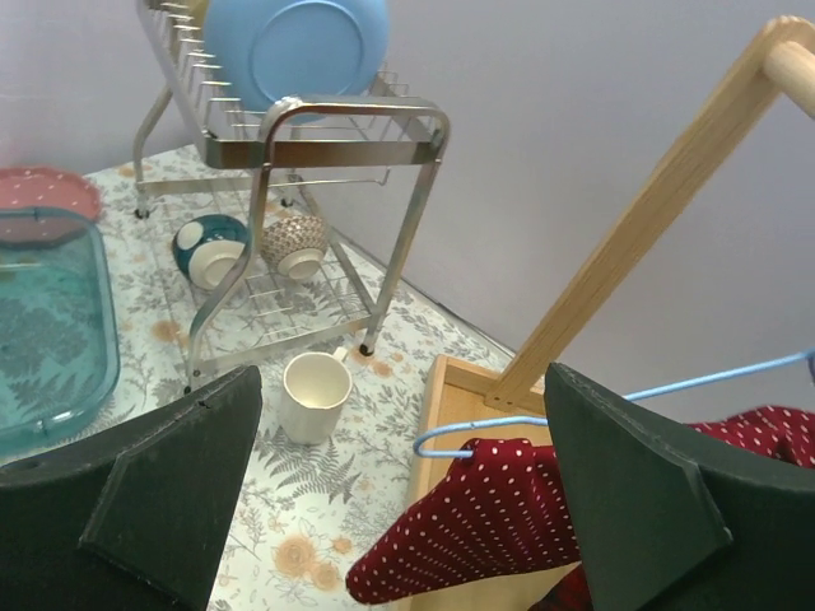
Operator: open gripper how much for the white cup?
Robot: approximately 8.0 cm
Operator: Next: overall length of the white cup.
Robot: approximately 11.7 cm
